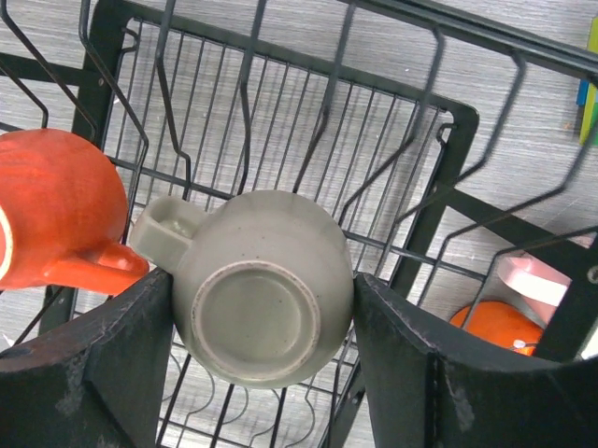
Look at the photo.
**Question:** What distance separates the point at [161, 230] from the camera?
A) 128 mm
B) 72 mm
C) 229 mm
**Answer:** A) 128 mm

**Question:** Compute the norm of the vector from the point at [350, 226] to the point at [465, 119].
A) 58 mm
B) 122 mm
**Answer:** B) 122 mm

**Question:** How far back from the lens is the point at [350, 226]?
A) 179 mm
B) 705 mm
C) 355 mm
**Answer:** C) 355 mm

**Question:** Need depth of the point at [239, 260] from the camera.
A) 115 mm
B) 67 mm
**Answer:** A) 115 mm

**Question:** Between the point at [465, 119] and the point at [303, 397], which is at greater depth?
A) the point at [465, 119]
B) the point at [303, 397]
**Answer:** B) the point at [303, 397]

**Question:** How long would a straight line from the point at [239, 260] to the point at [161, 230] be?
A) 46 mm
B) 68 mm
C) 32 mm
**Answer:** C) 32 mm

